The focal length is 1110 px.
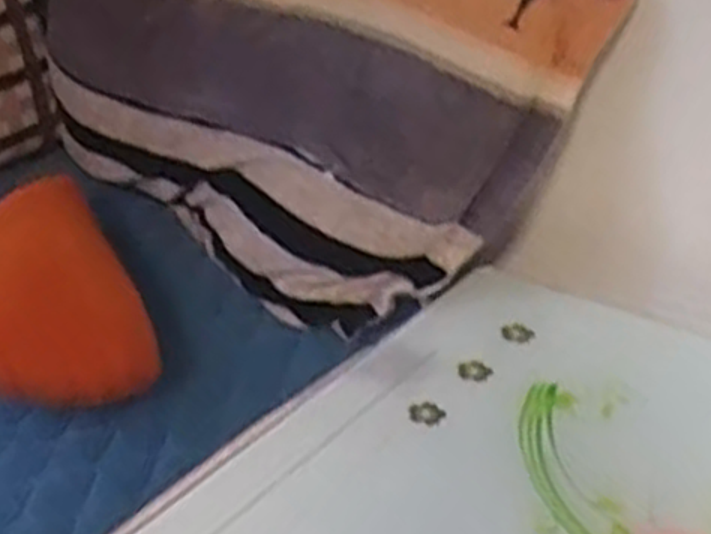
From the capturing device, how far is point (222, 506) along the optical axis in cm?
70.6

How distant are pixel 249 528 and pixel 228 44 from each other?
425 mm

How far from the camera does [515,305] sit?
2.944ft

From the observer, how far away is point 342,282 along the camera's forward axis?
89.4 cm

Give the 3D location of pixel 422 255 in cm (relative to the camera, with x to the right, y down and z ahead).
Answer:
(5.4, -0.9, 89.5)

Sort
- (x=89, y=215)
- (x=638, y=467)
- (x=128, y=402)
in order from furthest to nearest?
(x=89, y=215) > (x=128, y=402) > (x=638, y=467)

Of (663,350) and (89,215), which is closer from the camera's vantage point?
(663,350)

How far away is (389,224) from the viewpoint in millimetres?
881

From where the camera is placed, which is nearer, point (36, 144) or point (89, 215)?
point (89, 215)

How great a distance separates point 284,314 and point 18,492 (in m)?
0.256

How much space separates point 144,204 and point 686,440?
1.854ft

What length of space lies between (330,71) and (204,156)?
0.144 m

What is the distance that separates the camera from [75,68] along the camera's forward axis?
1104 millimetres

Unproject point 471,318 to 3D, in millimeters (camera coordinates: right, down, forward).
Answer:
(93, 41, 883)

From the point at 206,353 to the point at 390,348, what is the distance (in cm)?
14.3

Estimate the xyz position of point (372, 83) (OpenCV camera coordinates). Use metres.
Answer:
(0.013, -0.140, 0.841)

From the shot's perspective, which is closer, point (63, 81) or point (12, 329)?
point (12, 329)

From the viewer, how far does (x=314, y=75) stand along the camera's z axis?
859 mm

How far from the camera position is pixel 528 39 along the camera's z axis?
0.829 metres

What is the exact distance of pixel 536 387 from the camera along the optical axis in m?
0.808

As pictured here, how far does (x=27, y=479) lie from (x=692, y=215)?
54.7cm

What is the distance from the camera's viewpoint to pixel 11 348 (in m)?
0.818

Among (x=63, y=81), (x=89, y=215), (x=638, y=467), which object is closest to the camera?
(x=638, y=467)
